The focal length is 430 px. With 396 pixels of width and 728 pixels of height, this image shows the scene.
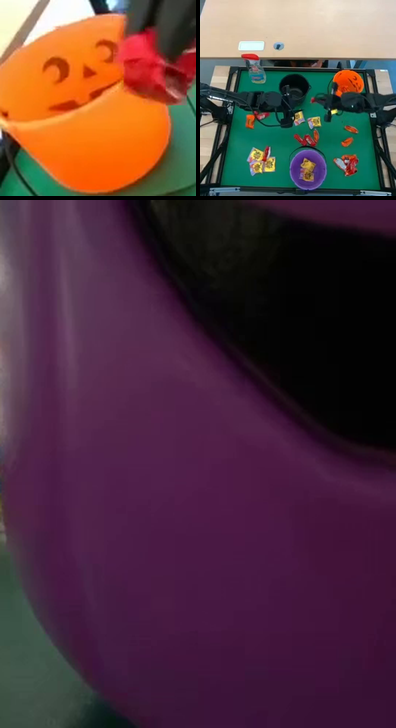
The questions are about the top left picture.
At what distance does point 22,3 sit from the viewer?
0.942 metres

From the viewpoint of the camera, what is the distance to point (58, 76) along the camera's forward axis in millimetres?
528

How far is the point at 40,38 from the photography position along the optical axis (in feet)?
1.686

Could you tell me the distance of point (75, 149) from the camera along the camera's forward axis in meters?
0.403

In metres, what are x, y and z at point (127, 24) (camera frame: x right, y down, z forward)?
(0.010, -0.023, 0.140)

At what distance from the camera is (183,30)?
13.5cm

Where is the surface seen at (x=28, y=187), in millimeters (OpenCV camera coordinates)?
(-76, 101, 496)

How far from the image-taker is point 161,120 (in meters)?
0.443

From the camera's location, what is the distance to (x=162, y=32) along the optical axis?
134 mm

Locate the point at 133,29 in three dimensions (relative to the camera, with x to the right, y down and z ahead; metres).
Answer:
(0.012, -0.021, 0.138)

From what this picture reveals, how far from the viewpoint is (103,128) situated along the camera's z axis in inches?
15.38

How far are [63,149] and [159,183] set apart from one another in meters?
0.114

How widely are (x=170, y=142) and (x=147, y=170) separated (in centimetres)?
5.2

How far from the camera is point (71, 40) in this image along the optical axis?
1.703 feet
